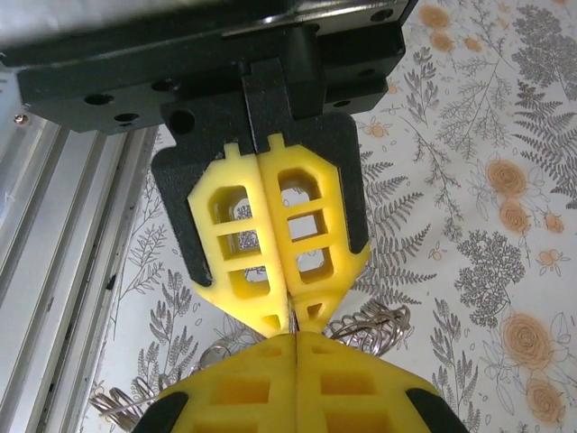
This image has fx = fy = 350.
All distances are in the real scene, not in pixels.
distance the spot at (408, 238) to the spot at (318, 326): 20.5 centimeters
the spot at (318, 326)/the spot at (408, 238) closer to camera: the spot at (318, 326)
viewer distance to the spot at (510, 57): 40.2 centimeters
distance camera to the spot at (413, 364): 25.0 centimeters
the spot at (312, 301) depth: 10.2 centimeters
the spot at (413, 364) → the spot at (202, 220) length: 22.0 centimeters
